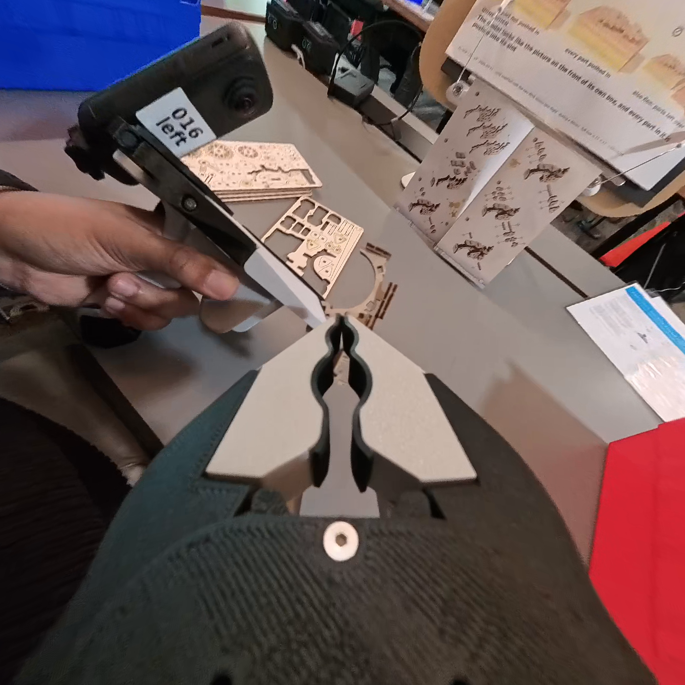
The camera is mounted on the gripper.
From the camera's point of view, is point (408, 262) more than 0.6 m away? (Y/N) N
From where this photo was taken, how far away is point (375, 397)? Approx. 8.5 cm
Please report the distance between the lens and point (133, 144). Approx. 15.2 cm
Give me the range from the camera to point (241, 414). Approx. 7.9 cm
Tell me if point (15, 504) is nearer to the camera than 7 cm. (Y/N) N
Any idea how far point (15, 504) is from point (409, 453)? Approx. 19.4 cm
